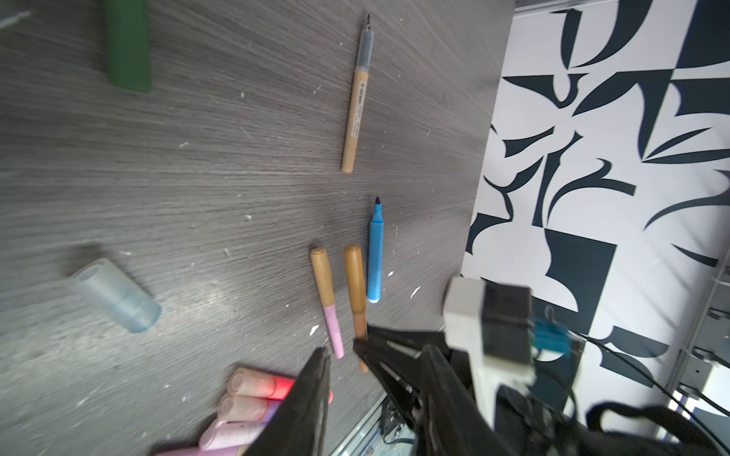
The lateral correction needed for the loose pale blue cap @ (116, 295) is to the left.
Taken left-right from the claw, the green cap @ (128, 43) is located 4 inches left.
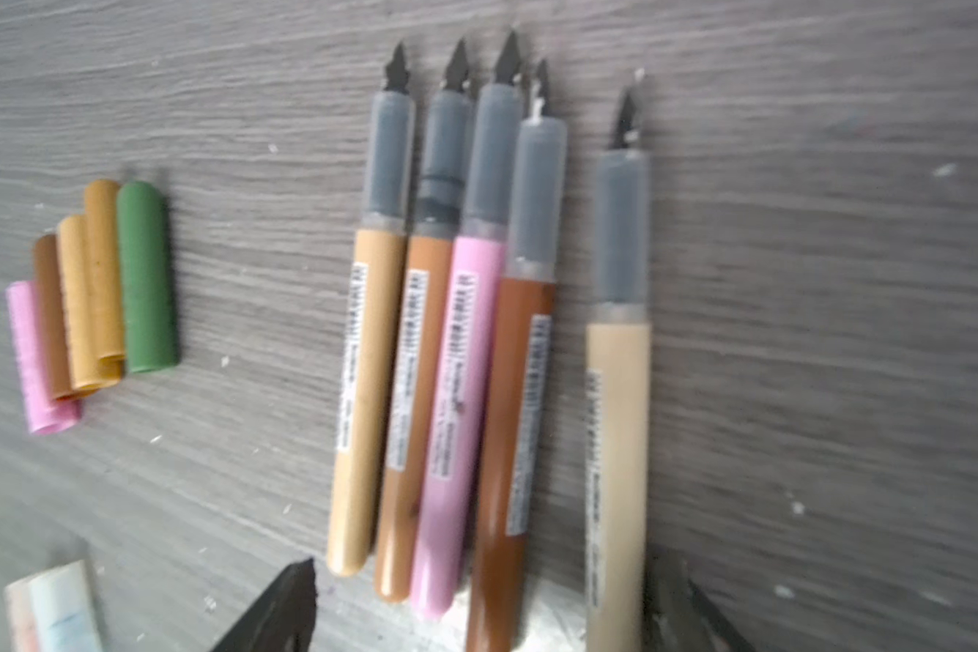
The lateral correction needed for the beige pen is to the right.
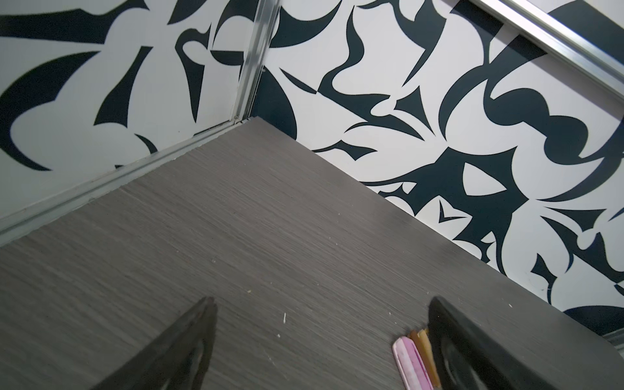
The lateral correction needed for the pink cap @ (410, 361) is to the right.
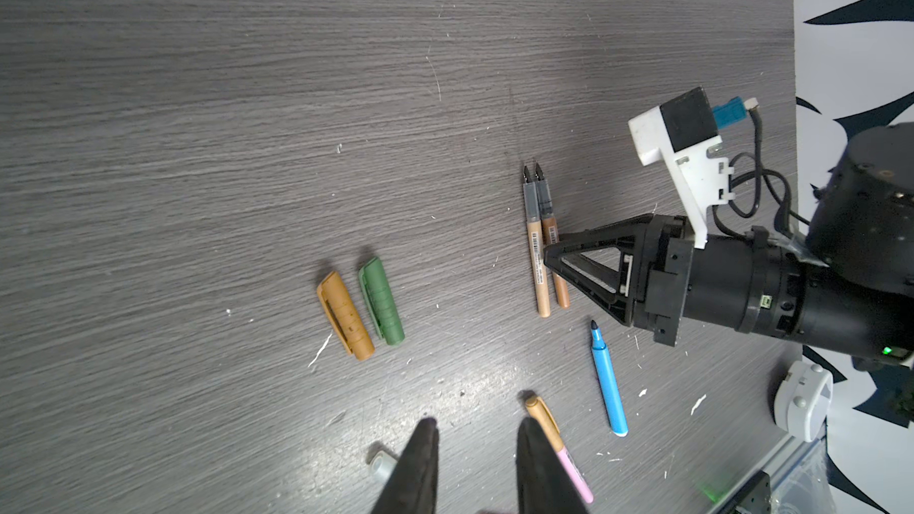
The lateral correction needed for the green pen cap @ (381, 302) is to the left.
